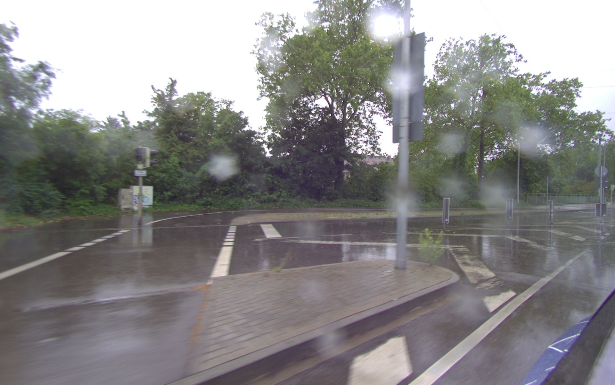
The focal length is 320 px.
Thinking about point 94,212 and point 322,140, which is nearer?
point 94,212

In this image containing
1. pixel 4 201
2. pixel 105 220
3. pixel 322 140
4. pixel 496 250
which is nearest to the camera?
pixel 496 250

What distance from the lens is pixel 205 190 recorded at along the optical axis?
69.7 ft

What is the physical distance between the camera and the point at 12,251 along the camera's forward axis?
12.5 m

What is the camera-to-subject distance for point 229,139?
21.1 m

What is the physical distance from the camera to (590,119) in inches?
1198

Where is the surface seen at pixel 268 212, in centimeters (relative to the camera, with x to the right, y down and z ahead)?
(-196, 128, 1784)

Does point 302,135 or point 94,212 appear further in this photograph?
point 302,135

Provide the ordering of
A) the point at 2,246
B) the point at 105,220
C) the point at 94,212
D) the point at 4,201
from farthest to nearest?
the point at 105,220
the point at 94,212
the point at 4,201
the point at 2,246

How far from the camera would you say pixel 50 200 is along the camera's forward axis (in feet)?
44.2

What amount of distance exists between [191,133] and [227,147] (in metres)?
3.67

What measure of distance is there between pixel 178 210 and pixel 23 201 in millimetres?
7506

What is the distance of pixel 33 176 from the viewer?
13.3m

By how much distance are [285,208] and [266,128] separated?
22.6 feet

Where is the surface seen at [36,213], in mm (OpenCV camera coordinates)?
(-11126, 989, 13256)

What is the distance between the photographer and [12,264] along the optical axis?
12376 millimetres

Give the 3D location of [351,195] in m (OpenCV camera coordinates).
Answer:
(3.80, 0.50, 25.14)

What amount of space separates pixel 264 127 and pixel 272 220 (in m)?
11.1

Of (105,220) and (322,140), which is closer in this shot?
(105,220)

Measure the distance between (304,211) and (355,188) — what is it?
766 centimetres

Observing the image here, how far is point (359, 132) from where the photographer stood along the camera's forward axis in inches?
982

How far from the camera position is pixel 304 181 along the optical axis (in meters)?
24.3

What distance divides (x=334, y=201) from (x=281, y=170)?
4.82 metres
